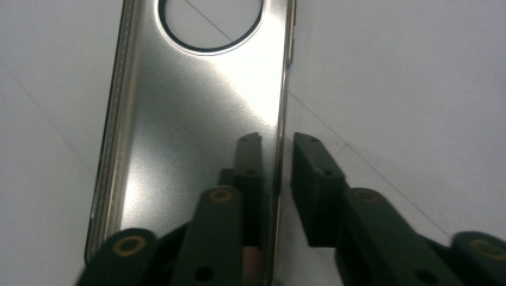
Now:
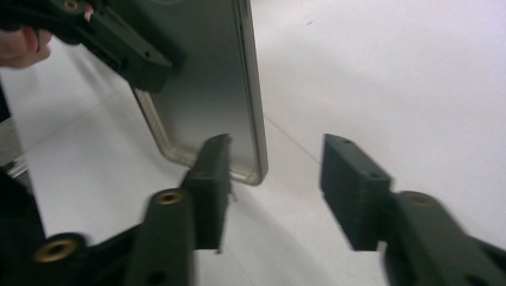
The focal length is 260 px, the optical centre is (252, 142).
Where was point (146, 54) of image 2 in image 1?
moved
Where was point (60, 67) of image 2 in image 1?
out of view
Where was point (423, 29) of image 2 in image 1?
out of view
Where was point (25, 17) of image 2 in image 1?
out of view
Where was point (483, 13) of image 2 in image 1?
out of view
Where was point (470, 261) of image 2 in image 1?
on the gripper
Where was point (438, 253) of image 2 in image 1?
on the gripper
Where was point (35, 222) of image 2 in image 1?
out of view
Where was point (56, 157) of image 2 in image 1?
out of view
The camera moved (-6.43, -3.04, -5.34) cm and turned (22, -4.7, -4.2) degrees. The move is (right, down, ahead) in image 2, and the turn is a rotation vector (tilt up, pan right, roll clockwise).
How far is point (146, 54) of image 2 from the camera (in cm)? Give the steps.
Match in image 1: it moved, so can't triangulate
Depth ~ 12.4 cm
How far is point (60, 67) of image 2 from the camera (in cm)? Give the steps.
Match in image 1: out of view, so can't triangulate
Depth ~ 32.2 cm
